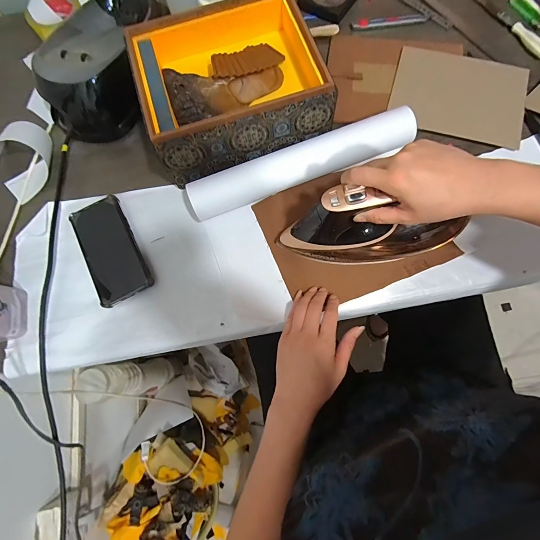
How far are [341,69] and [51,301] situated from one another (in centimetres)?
60.4

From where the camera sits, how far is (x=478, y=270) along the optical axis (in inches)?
17.16

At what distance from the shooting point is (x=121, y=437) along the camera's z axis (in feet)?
3.004

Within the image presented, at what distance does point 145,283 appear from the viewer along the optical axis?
457 millimetres

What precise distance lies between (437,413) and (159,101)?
1.635ft

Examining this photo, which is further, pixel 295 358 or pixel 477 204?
pixel 295 358

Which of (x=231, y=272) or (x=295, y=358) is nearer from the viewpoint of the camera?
(x=295, y=358)

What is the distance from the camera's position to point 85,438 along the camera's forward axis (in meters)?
0.762

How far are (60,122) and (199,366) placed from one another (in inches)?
30.33

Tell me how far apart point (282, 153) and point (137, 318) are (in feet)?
1.068

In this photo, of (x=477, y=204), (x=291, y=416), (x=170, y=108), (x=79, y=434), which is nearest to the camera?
(x=477, y=204)

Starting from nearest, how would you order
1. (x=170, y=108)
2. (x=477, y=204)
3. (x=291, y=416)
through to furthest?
1. (x=477, y=204)
2. (x=291, y=416)
3. (x=170, y=108)

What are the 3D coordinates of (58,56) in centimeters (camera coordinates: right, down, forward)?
(-32.1, -32.5, 47.0)

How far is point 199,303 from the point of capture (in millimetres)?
455

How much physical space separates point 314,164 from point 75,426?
0.760 metres

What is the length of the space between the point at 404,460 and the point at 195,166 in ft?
1.407

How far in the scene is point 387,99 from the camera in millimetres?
512

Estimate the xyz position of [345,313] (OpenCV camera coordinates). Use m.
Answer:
(0.110, 0.063, 0.450)

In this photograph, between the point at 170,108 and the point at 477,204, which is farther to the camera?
the point at 170,108

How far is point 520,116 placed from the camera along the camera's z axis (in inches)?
18.91

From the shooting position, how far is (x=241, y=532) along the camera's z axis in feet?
1.174

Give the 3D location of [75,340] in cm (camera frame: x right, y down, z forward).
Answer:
(-27.3, 9.7, 44.9)

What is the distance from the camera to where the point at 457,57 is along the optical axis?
20.19 inches
